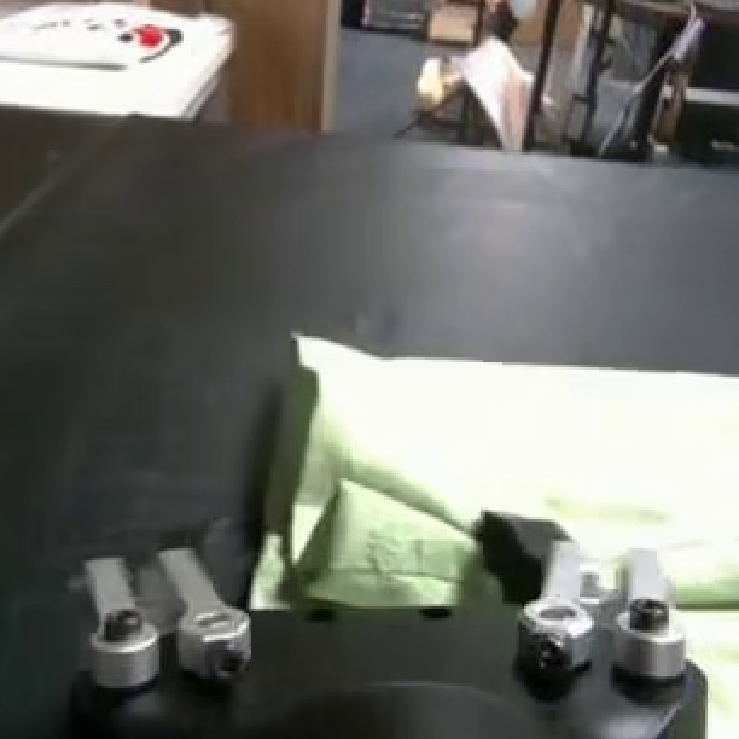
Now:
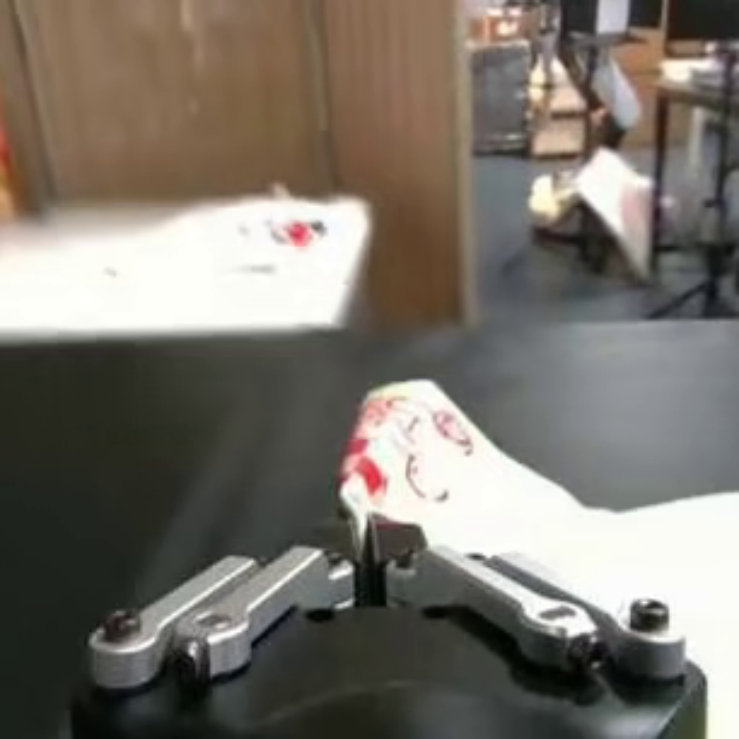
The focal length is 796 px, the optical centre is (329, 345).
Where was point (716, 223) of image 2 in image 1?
[584, 117]
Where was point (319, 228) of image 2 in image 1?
[175, 35]
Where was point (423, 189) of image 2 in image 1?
[292, 19]
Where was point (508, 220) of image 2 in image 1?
[395, 98]
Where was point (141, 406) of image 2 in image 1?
out of view
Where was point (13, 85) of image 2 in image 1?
out of view
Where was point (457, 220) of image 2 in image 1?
[321, 54]
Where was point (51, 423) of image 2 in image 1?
out of view
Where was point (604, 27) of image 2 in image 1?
out of view
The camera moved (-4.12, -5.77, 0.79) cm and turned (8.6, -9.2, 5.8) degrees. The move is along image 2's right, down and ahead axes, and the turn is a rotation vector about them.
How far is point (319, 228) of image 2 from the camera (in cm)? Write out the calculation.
Match in image 1: (175, 35)
Lens distortion: small
Corrected for the turn = (175, 35) rotated by (-8.6, 9.2, -5.8) degrees = (286, 180)
Shift in y = 180 - 228 = -48 px
Pixels from centre = 180 - 345 = -165 px
Depth = (focal length · move down - pixels from centre · move ahead) / shift = (796 · (-5.77) - (-165) · 0.79) / (-48) = (-4592.92 - (-130.35)) / (-48) = -4462.57 / (-48) = 93.0 cm
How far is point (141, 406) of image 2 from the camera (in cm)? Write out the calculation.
Match in image 1: out of view, so can't triangulate
Depth by eye ≈ 52.1 cm
